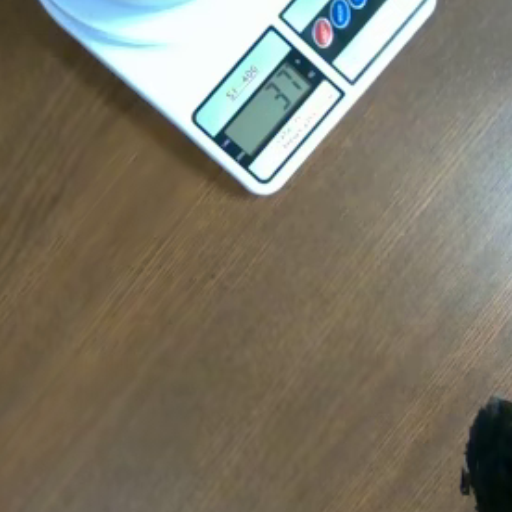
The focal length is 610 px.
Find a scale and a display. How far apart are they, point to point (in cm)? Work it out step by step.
Scale: at (253, 52), depth ≈ 32.6 cm
Display: at (281, 93), depth ≈ 32.9 cm
Difference in the image plane ≈ 2.7 cm
Depth difference = 32.9 − 32.6 = 0.3 cm
Distance = √(difference in the image plane² + depth difference²) = √(2.7² + 0.3²) = 2.7 cm
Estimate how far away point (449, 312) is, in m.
0.341
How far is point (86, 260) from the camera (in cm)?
34.5
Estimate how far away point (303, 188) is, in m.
0.345
